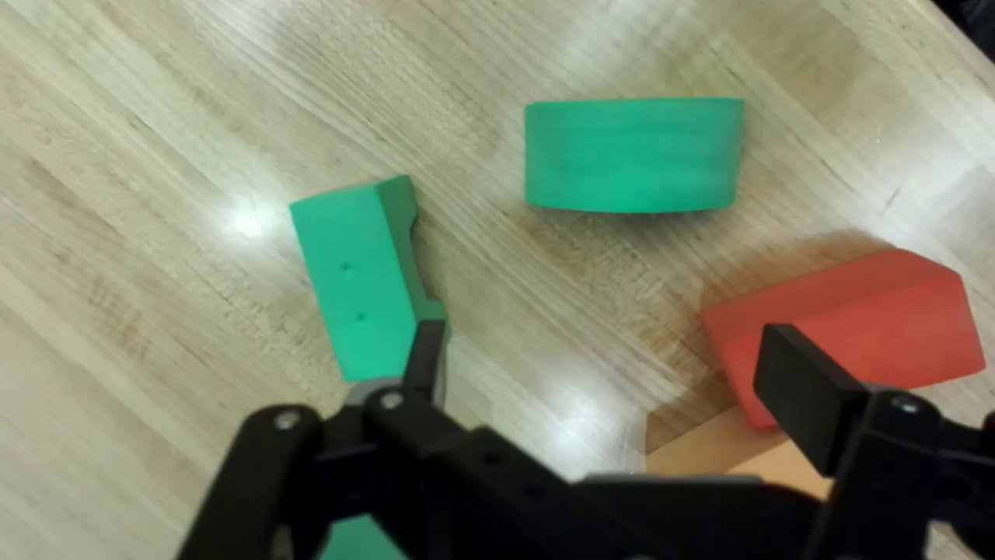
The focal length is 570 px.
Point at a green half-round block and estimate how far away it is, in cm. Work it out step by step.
Position in the image: (623, 154)
Opposite edges: (526, 157), (739, 154)
Size in pixels = √((739 − 526)² + (157 − 154)²) = 213 px
Actual size ≈ 7.5 cm
Depth = focal length × actual size ÷ size in pixels = 570 × 7.5 ÷ 213 = 20.1 cm
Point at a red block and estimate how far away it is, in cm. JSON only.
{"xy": [879, 308], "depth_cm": 18.8}
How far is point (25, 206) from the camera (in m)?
0.273
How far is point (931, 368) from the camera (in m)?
0.189
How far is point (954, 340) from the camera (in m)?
0.186
